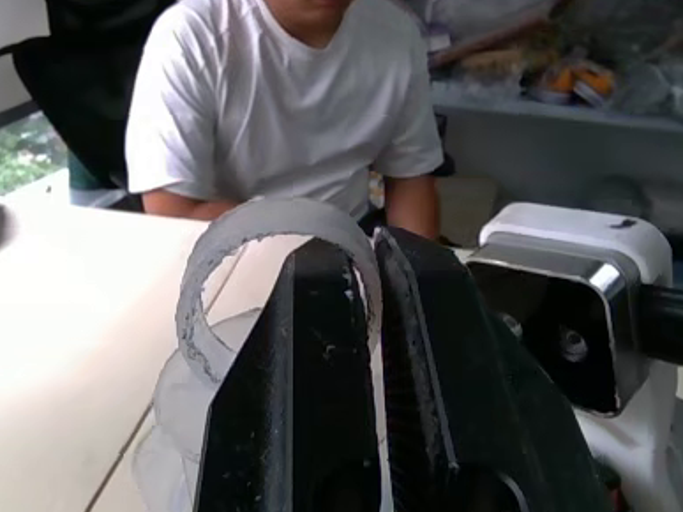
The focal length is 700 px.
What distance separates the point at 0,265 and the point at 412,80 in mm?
682

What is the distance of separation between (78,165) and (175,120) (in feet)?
1.391

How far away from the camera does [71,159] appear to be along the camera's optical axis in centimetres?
127.2

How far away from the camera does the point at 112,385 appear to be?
0.478 m

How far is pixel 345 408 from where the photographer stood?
0.065m

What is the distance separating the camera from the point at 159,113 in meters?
0.941

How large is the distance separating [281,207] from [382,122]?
3.285ft

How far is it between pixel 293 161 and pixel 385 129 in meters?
0.160

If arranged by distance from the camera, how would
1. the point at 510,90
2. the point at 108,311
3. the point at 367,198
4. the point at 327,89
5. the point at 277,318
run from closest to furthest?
the point at 277,318 < the point at 108,311 < the point at 327,89 < the point at 367,198 < the point at 510,90

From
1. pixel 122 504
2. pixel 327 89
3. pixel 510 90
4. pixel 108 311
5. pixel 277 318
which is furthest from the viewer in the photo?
pixel 510 90

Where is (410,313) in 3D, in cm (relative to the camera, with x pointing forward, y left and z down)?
(7.9, -0.7, 0.6)

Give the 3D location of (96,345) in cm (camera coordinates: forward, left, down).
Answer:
(52.0, 18.5, 6.7)

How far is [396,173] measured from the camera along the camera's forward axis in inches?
45.92

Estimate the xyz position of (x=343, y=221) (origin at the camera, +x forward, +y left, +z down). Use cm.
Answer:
(9.5, 0.0, -0.5)

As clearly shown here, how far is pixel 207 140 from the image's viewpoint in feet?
3.175

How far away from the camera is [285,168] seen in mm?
1037

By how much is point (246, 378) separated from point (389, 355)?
0.020 m

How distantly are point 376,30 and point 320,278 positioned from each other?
3.296 ft

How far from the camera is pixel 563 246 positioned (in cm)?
17.5

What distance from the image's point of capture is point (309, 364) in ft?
0.227

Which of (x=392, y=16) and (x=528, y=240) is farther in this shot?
(x=392, y=16)

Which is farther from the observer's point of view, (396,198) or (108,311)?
(396,198)
